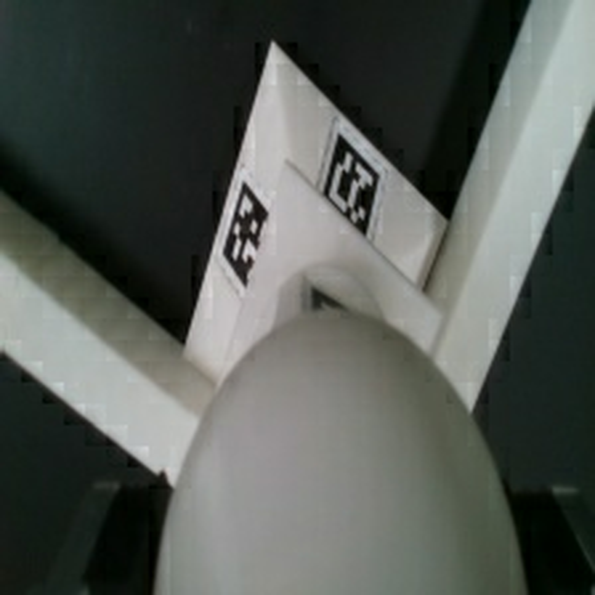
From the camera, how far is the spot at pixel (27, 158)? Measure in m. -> I'd estimate 0.180 meters.
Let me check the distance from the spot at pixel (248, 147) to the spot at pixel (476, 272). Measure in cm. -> roughly 9.5 centimeters
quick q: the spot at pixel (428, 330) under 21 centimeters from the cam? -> yes
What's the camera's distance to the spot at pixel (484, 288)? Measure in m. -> 0.163 meters.
